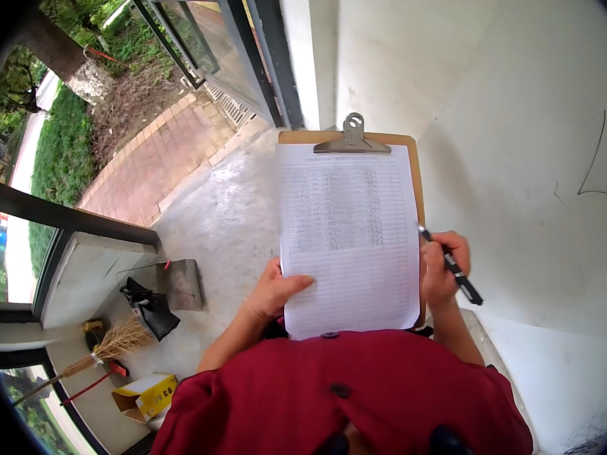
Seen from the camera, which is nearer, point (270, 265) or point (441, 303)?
point (441, 303)

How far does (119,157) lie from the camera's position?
113.72 inches

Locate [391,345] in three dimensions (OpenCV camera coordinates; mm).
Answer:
(103, 142, 240)

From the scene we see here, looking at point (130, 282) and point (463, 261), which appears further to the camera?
point (130, 282)

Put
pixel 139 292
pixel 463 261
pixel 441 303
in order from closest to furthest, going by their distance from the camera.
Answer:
pixel 463 261 < pixel 441 303 < pixel 139 292

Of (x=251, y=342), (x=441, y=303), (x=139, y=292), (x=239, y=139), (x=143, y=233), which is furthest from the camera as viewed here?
(x=239, y=139)

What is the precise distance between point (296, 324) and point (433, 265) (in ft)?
0.69

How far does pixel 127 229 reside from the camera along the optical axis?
1286 mm

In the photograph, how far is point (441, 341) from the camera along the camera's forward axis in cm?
27.9

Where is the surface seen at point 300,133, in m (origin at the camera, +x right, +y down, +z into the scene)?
(-0.006, -0.142, 0.335)

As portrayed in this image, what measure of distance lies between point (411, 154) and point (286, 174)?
206 millimetres

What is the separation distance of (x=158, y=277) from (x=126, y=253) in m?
0.29

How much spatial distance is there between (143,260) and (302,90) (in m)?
1.58

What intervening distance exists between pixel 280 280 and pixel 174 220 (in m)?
1.67

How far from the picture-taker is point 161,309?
1.08 meters

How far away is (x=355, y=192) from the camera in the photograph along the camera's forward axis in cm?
33.5

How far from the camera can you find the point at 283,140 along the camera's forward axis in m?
0.34

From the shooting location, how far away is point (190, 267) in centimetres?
143.5

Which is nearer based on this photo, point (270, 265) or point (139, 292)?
point (270, 265)

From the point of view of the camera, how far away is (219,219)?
157.4 centimetres

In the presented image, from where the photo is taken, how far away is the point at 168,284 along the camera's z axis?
1.45m

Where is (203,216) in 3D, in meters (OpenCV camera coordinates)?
(-0.738, -0.079, 1.610)

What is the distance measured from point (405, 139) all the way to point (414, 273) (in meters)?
0.22
